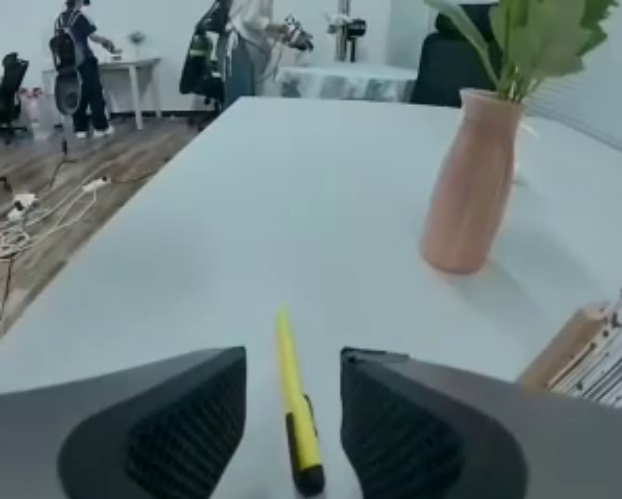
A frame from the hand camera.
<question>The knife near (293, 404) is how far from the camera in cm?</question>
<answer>Along the camera's viewing axis, the knife near (293, 404) is 14.7 centimetres out.</answer>
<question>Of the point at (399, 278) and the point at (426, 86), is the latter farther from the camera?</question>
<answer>yes</answer>
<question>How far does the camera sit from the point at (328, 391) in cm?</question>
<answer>The camera is separated from the point at (328, 391) by 16.1 centimetres.</answer>
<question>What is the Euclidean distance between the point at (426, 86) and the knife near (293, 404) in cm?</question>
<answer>The distance separating the point at (426, 86) and the knife near (293, 404) is roughly 161.4 centimetres.</answer>
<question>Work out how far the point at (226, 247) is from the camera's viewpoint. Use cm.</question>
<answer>The distance from the camera to the point at (226, 247) is 25.4 centimetres.</answer>
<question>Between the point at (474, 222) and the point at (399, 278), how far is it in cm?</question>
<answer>The Euclidean distance from the point at (399, 278) to the point at (474, 222) measures 6.9 centimetres.</answer>
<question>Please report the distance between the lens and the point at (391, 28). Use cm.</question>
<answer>The z-distance from the camera to the point at (391, 28) is 256.0 centimetres.</answer>
